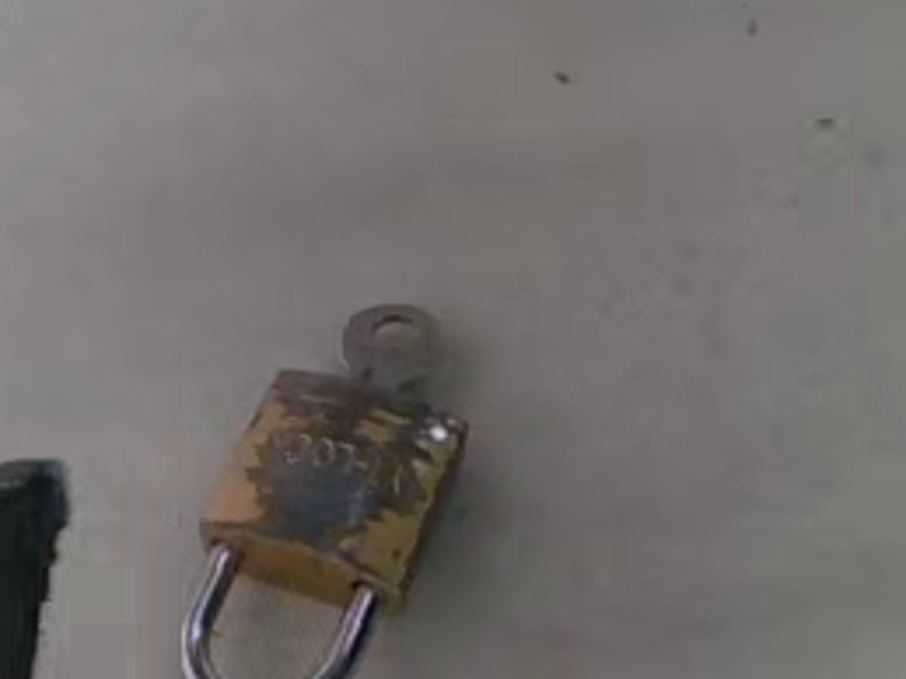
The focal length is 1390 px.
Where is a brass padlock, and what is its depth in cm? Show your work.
Location: (348, 460)
Edge pixels: (229, 470), (414, 562)
Size in pixels = sqrt((414 - 229)^2 + (562 - 470)^2) = 207 px
Physical size ≈ 2.2 cm
Depth = focal length * physical size / size in pixels = 1390 * 2.2 / 207 = 14.8 cm
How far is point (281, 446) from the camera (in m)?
0.149
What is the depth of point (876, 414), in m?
0.163
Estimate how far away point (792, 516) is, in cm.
15.6
